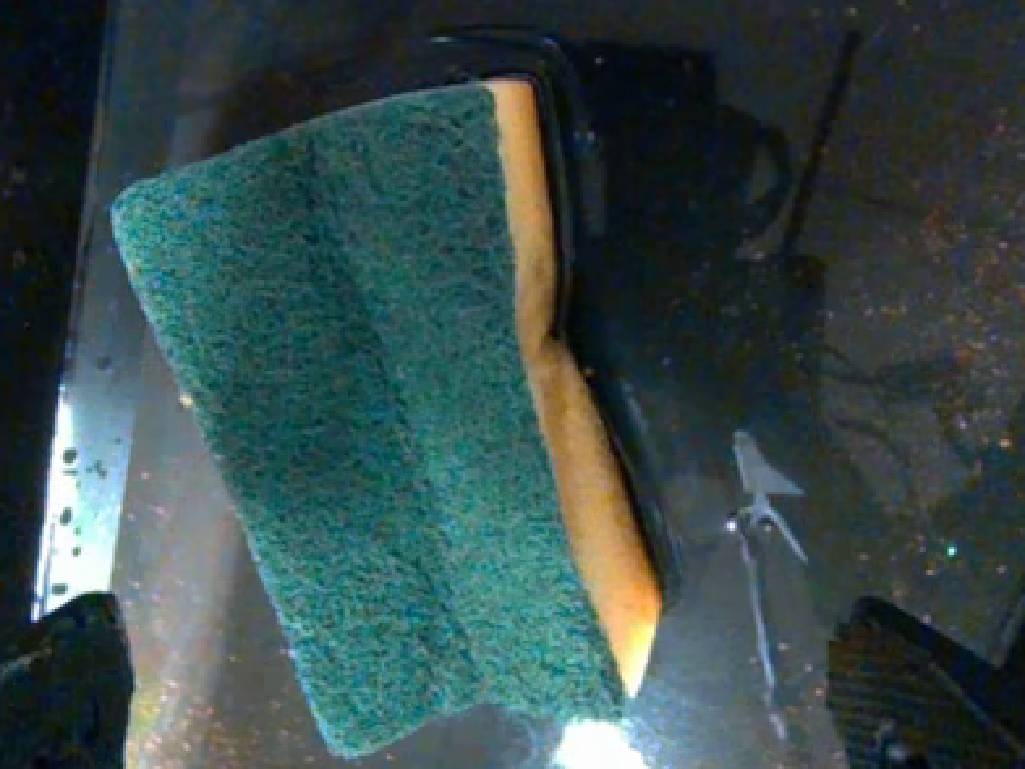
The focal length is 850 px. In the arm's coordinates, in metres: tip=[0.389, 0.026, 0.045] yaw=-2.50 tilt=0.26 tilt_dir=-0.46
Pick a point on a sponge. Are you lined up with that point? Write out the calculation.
Sponge: pixel (383, 422)
Spot straight below the gripper: (490, 562)
Gap right in the image: about -0.014 m
Gap up in the image: about 0.019 m
Image right, in the arm's axes = (cos(yaw), sin(yaw)) = (cos(-2.50), sin(-2.50)) = (-0.801, -0.598)
Image up, in the arm's axes = (-sin(yaw), cos(yaw)) = (0.598, -0.801)
Move = gap right * image right + gap up * image up = -0.014 * (-0.801, -0.598) + 0.019 * (0.598, -0.801) = (0.023, -0.007) m
Target = tip + move = (0.389, 0.026) + (0.023, -0.007) = (0.412, 0.019) m
Distance to move = sqrt(0.023^2 + (-0.007)^2) = 0.024 m
Lined up (within 0.02 m)? 0.024 >= 0.02, so no
